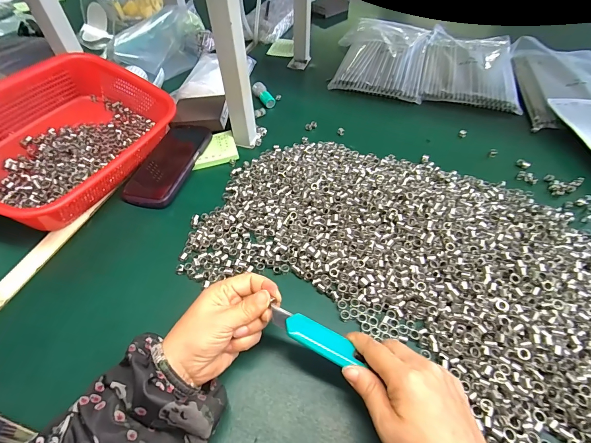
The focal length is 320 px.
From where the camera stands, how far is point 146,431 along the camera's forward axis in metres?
0.247

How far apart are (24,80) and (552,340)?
29.08 inches

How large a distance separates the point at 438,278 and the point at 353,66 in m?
0.529

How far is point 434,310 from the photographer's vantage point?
1.101 feet

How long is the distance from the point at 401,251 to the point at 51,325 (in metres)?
0.391

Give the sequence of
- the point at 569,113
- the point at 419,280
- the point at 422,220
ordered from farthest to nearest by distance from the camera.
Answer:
the point at 569,113 → the point at 422,220 → the point at 419,280

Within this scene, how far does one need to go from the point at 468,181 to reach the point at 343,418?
370mm

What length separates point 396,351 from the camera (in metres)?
0.261

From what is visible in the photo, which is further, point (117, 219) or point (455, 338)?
point (117, 219)

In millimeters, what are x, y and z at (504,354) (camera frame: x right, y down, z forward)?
(199, 127, 301)

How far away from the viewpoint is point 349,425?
28.1cm

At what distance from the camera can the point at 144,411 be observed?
0.235 m

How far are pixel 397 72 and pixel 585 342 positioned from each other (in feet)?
1.867

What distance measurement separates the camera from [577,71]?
2.175ft

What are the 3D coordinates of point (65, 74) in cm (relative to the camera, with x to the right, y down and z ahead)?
(-36.9, -23.5, 50.7)

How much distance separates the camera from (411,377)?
0.226 meters

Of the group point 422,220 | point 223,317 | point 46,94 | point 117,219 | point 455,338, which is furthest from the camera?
point 46,94

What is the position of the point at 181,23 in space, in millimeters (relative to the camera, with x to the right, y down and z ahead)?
(-269, -468, 748)

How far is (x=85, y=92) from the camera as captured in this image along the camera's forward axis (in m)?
0.545

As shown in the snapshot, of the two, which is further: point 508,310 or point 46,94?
point 46,94

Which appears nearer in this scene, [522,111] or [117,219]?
[117,219]

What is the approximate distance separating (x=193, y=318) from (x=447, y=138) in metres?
0.518

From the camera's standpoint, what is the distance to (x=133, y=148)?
1.470ft
